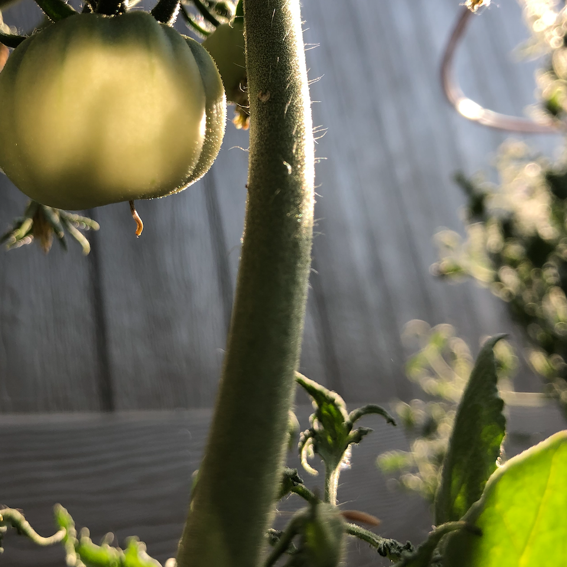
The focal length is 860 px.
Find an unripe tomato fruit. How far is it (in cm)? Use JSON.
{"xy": [107, 112], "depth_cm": 15.9}
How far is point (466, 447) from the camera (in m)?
0.16
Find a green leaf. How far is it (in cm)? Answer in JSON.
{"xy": [472, 440], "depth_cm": 16.4}
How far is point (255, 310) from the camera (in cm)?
13.2
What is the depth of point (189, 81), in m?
0.16
